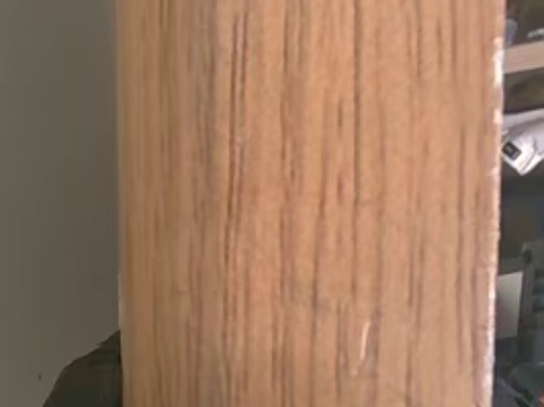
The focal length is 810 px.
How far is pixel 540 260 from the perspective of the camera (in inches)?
8.25

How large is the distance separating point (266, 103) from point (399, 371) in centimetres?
2.1

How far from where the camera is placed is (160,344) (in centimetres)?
6.0

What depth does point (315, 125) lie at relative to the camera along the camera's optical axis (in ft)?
0.195

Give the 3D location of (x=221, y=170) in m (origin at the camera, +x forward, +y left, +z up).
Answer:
(0.059, 0.004, 0.002)

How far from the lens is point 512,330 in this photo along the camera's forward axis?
20.2cm

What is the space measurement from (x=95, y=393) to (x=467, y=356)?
0.114ft

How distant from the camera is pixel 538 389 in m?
0.194

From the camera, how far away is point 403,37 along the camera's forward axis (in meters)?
0.061

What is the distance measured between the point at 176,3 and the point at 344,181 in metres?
0.018

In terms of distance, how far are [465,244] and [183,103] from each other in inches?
0.90

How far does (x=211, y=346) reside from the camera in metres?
0.058

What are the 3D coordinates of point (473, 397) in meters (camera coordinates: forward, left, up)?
(0.059, -0.015, -0.014)

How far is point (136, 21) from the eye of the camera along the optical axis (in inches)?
2.47

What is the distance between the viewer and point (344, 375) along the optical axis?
0.058 metres

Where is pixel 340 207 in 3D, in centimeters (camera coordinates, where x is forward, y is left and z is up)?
(5.9, -0.5, 0.0)

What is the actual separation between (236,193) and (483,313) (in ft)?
0.065
